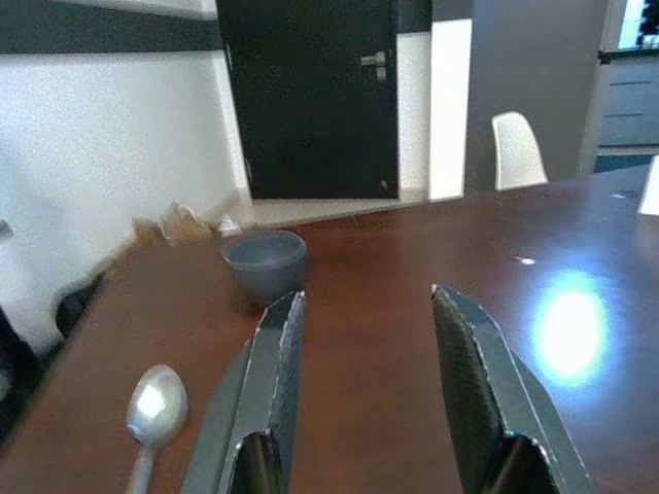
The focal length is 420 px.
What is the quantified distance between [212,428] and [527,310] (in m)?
0.40

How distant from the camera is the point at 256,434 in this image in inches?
2.56

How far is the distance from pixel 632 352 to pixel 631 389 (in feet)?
0.15

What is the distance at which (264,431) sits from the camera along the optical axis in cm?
6.5

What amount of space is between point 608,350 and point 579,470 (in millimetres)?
348

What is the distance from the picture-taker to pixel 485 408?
7.1cm

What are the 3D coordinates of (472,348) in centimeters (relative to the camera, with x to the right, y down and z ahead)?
(2.7, 2.0, 8.0)

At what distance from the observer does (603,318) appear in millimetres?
385

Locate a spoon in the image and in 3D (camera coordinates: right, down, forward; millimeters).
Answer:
(150, 409), at (-140, 126, 314)

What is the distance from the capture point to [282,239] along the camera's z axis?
1.603 ft

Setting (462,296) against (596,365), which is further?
(596,365)

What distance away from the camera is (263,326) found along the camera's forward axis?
3.64 inches

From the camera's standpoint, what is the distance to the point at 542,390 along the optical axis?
7.2 cm

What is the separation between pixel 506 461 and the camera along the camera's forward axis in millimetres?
68

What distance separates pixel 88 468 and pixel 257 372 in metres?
0.30

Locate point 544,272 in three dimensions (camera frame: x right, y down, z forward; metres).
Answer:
(0.235, 0.032, 0.468)

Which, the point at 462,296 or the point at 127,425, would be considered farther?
the point at 127,425

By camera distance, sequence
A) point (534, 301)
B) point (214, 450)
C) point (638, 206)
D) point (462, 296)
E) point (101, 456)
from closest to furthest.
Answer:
point (214, 450)
point (462, 296)
point (101, 456)
point (534, 301)
point (638, 206)
